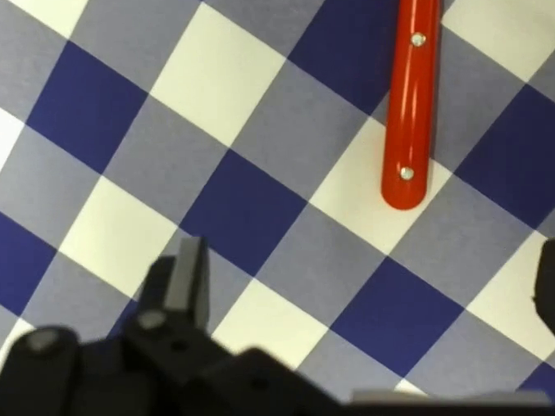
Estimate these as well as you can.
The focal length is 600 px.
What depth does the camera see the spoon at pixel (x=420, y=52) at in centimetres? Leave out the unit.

22.3

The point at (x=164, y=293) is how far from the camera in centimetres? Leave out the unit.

12.8

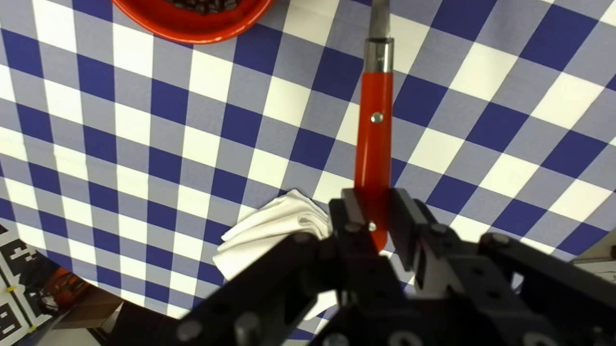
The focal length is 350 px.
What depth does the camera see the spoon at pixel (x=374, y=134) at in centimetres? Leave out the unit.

16.0

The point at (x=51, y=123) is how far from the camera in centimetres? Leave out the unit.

42.2

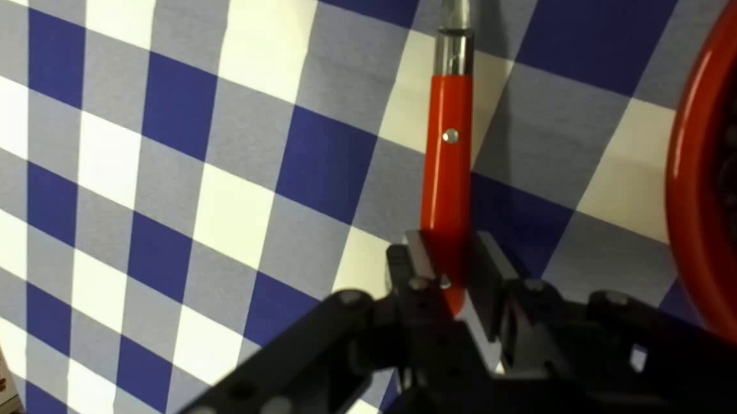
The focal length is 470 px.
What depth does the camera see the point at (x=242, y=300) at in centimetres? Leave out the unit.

25.5

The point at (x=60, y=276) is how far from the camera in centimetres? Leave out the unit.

30.5

